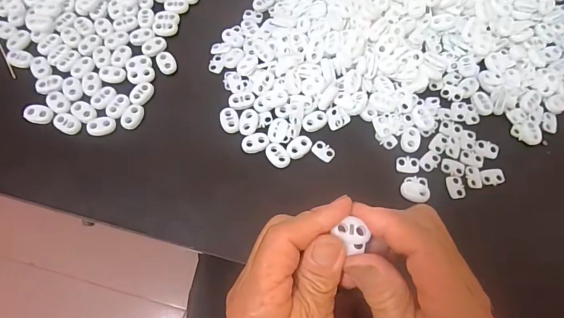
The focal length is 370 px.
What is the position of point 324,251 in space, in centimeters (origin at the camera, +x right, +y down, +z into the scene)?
(2.2, 4.9, 19.7)

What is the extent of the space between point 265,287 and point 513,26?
337mm

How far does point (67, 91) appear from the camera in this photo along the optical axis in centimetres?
31.1

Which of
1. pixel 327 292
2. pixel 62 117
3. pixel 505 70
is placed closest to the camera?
pixel 327 292

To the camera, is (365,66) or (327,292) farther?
(365,66)

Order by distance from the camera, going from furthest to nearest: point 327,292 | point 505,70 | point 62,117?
point 505,70, point 62,117, point 327,292

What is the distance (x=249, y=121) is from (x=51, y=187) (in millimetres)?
706

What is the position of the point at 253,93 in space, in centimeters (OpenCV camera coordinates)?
(-2.5, -5.7, 32.0)

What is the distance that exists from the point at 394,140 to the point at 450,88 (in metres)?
0.07

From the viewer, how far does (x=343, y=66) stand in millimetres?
322

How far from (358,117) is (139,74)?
192mm

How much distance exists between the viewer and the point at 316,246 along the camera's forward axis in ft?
0.65

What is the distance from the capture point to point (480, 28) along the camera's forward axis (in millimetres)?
340

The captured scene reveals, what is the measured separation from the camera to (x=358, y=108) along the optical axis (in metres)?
0.31

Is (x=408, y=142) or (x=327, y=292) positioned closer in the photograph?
(x=327, y=292)

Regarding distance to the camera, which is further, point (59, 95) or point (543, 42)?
point (543, 42)

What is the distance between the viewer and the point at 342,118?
314 mm

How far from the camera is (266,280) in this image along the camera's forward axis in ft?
0.61

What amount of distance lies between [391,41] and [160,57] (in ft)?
0.67

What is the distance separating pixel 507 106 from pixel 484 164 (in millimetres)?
56

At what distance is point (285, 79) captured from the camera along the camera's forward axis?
320mm

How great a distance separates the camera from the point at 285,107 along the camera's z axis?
0.31 metres

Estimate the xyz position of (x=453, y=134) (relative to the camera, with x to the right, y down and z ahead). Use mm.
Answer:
(145, -21, 316)
